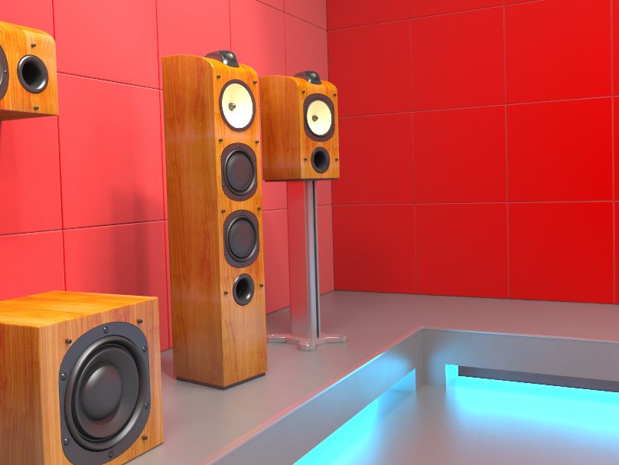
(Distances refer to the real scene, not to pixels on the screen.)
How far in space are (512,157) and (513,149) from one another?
0.13 feet

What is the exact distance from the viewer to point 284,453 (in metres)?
1.85

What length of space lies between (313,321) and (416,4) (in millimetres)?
1931

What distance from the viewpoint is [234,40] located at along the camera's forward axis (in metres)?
3.03

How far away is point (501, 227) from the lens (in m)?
3.50

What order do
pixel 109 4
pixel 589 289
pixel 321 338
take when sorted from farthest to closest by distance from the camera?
1. pixel 589 289
2. pixel 321 338
3. pixel 109 4

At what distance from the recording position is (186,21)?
2.72 meters

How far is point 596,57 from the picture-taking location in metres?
3.23

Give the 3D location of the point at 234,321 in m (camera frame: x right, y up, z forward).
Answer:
(-0.23, -0.28, 2.12)

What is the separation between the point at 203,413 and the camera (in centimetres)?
189

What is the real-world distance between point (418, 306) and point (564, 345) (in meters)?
0.88

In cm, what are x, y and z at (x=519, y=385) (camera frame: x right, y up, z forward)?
(89, -64, 288)

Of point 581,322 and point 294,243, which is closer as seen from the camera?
point 294,243

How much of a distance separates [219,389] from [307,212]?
0.80 m

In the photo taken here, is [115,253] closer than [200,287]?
No

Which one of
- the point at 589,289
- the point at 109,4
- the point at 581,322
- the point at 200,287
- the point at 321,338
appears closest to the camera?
the point at 200,287

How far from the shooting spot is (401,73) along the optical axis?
3685 mm

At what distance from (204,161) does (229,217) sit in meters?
0.19

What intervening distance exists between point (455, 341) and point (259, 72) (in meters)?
1.53

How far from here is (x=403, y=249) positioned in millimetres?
3758

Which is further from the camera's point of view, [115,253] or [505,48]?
[505,48]

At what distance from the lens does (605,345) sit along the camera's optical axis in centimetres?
257

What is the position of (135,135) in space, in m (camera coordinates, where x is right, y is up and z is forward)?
(-0.63, 0.35, 2.47)
